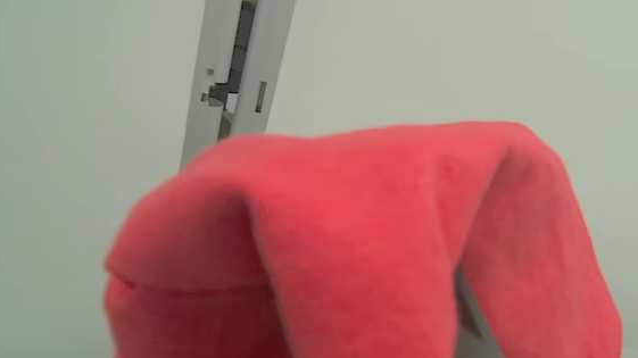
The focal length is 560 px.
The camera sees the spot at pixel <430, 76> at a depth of 653 mm.
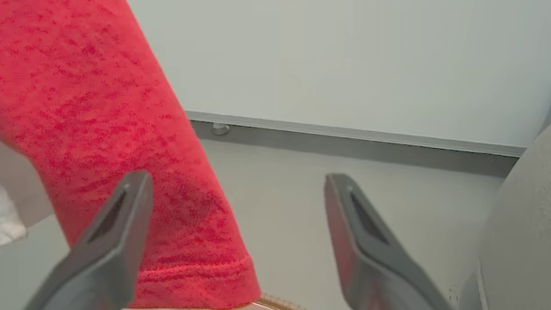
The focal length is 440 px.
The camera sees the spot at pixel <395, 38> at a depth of 656 mm.
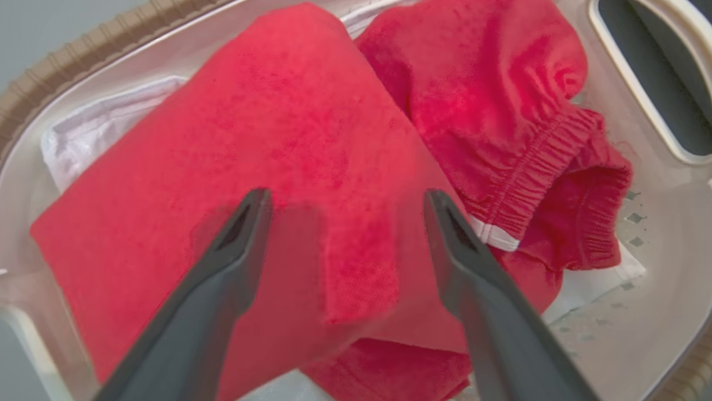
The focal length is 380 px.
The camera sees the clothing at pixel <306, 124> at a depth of 107 mm.
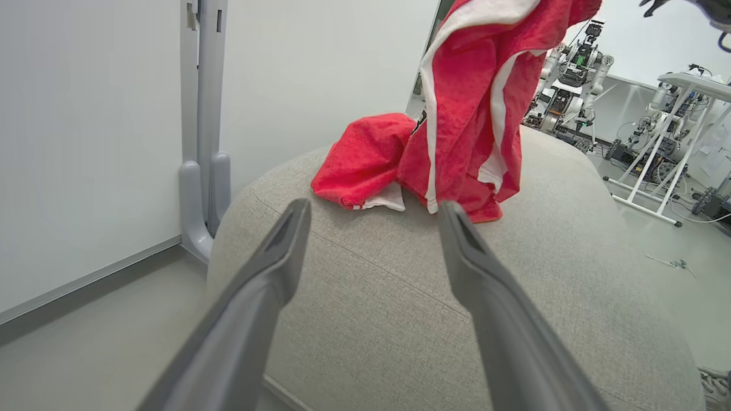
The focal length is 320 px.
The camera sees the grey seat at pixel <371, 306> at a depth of 304 mm.
